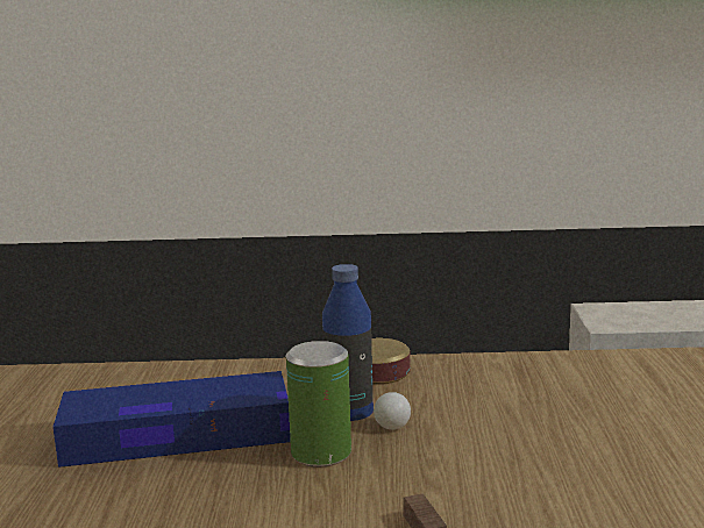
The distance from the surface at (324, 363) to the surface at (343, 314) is 11.8 cm.
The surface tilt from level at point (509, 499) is 0°.
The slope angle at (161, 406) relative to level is 0°.
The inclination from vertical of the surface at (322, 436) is 0°.
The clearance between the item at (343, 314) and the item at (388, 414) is 2.1 cm.
